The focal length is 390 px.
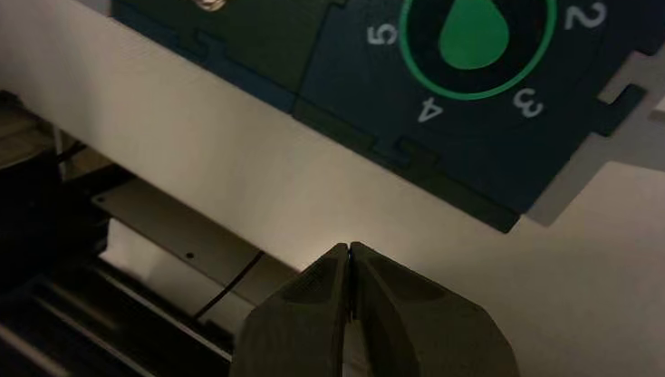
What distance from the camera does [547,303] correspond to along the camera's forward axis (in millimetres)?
243

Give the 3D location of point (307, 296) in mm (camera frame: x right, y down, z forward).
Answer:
(-6, 26, 92)

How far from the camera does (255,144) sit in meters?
0.27

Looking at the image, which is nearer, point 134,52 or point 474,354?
point 474,354

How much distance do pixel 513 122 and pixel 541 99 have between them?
0.036 ft

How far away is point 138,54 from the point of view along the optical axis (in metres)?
0.28

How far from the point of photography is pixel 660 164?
0.12 m

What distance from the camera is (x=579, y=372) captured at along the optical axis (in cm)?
25.5

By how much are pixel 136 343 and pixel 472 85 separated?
36.8cm

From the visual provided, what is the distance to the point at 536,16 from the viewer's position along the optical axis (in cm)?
10.3

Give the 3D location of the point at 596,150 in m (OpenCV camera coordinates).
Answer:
(0.085, -0.012, 0.124)

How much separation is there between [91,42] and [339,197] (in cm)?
22.4

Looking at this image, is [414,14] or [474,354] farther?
[414,14]

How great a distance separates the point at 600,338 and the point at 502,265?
0.245ft

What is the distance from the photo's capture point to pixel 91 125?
32.4 centimetres

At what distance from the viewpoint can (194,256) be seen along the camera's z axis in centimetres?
50.1

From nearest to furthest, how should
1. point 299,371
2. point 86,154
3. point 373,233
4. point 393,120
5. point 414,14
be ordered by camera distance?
point 299,371, point 414,14, point 393,120, point 373,233, point 86,154

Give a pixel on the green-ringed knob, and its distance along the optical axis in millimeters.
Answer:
(474,40), 110 millimeters
